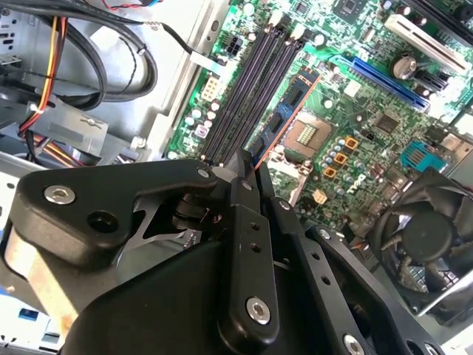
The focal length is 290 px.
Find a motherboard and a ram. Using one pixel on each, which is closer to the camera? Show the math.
Motherboard: at (347, 96), depth ≈ 27.8 cm
Ram: at (284, 110), depth ≈ 14.6 cm
Depths: 14.6 < 27.8
Closer to the camera: ram
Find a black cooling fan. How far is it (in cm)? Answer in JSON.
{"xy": [425, 236], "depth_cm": 23.9}
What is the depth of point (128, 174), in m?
0.087
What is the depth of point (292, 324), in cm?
7.1
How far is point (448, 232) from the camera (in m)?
0.224
